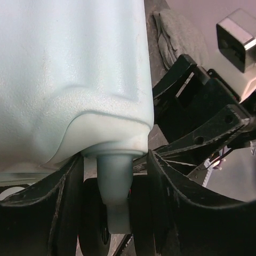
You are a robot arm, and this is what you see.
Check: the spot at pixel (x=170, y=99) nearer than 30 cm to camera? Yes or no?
yes

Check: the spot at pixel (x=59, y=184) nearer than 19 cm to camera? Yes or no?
yes

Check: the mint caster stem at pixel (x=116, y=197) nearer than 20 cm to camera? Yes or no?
yes

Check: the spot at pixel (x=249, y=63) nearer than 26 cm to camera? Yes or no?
yes

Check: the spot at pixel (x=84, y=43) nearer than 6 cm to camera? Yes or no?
no

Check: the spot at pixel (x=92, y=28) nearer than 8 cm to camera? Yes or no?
no

